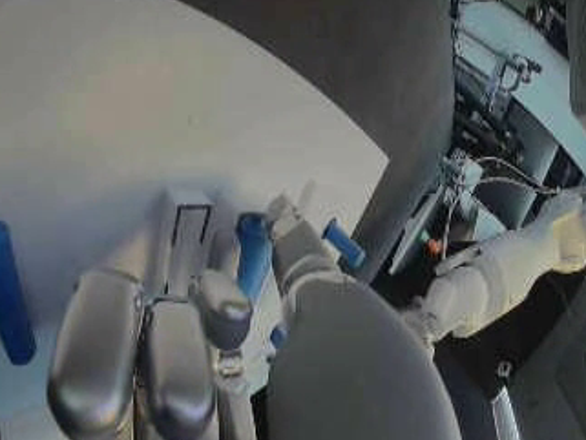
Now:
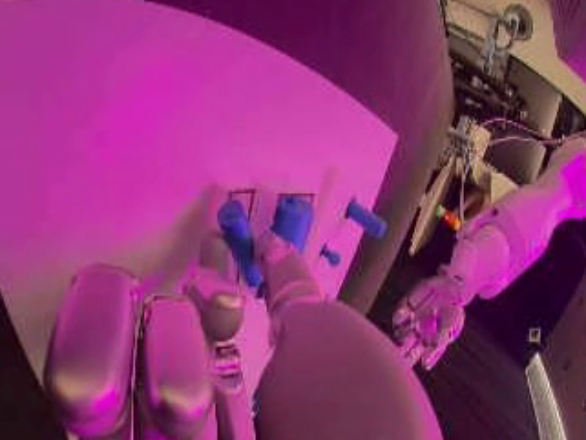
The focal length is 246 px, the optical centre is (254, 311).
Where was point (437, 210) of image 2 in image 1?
[421, 235]
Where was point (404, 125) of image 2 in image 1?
[397, 149]
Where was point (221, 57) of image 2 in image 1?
[186, 48]
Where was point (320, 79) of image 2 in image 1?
[308, 87]
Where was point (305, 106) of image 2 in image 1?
[287, 116]
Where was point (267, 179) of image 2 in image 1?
[234, 192]
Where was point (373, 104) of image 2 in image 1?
[366, 124]
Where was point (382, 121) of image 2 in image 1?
[374, 142]
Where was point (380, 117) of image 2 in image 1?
[373, 139]
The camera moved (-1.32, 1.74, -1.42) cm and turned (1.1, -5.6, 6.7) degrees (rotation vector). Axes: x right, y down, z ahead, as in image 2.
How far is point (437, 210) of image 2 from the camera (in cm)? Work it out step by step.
Match in image 1: (421, 235)
Lens distortion: too large to triangulate
Depth by eye ≈ 144.0 cm
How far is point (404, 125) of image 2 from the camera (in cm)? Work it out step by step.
Match in image 1: (397, 149)
Lens distortion: too large to triangulate
Depth by eye ≈ 26.8 cm
